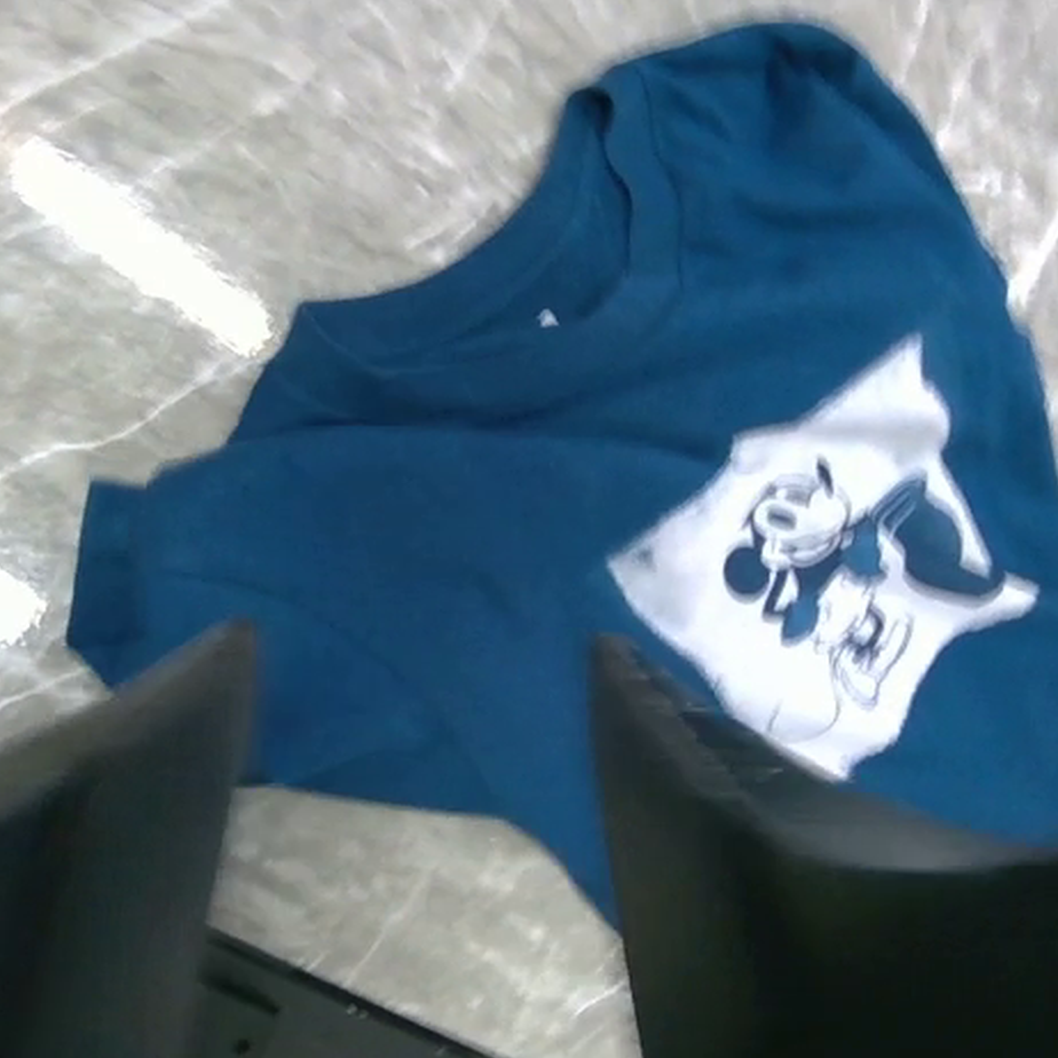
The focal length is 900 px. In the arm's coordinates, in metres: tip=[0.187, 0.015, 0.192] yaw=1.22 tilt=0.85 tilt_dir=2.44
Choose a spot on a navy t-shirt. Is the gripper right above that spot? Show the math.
Navy t-shirt: pixel (715, 415)
Going straight down, the gripper lands at: (261, 548)
Offset right in the image ≈ 0.186 m
Offset up in the image ≈ 0.049 m
Image right, in the arm's axes = (cos(yaw), sin(yaw)) = (cos(1.22), sin(1.22)) = (0.344, 0.939)
Image up, in the arm's axes = (-sin(yaw), cos(yaw)) = (-0.939, 0.344)
Move = offset right × image right + offset up × image up = 0.186 × (0.344, 0.939) + 0.049 × (-0.939, 0.344) = (0.018, 0.192) m
New position = tip + move = (0.187, 0.015) + (0.018, 0.192) = (0.205, 0.207) m
Distance to move = √(0.018² + 0.192²) = 0.193 m
Lined up (within 0.02 m)? 0.193 ≥ 0.02, so no
